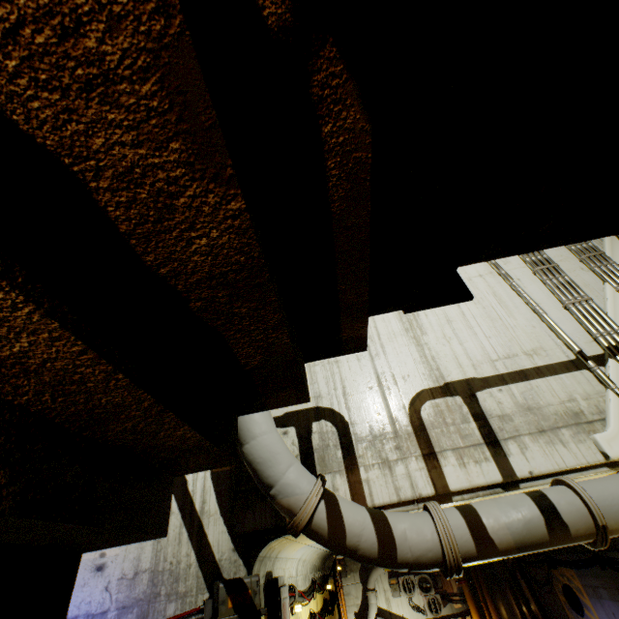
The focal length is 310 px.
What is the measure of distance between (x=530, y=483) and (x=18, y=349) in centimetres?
508

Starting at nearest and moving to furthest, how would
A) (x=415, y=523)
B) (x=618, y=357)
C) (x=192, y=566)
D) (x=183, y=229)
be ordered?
(x=183, y=229) < (x=415, y=523) < (x=192, y=566) < (x=618, y=357)

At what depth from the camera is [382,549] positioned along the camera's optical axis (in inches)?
121

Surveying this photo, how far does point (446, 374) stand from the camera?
477 centimetres

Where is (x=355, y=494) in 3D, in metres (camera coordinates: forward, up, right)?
(3.94, -2.36, 0.58)

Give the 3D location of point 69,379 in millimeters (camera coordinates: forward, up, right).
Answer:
(774, -175, -601)

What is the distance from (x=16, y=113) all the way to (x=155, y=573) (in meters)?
4.35

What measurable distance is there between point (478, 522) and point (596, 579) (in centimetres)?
1114

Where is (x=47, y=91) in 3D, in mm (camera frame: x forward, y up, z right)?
(535, 377, -452)

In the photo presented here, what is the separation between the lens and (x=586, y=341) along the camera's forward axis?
4.80 m

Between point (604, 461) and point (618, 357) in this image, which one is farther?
point (618, 357)

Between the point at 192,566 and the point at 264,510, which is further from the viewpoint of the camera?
the point at 264,510

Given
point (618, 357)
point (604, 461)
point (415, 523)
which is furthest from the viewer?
point (618, 357)

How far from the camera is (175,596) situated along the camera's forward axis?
3268mm

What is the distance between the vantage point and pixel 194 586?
3383 mm

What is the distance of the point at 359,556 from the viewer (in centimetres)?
312

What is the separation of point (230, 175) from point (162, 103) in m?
0.17

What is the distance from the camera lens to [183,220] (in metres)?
0.75

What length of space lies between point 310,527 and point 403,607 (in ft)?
62.5

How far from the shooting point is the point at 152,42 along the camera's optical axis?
507 millimetres

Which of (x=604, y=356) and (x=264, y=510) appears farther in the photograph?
(x=604, y=356)

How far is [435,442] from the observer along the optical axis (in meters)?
4.19

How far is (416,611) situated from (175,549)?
62.6 feet
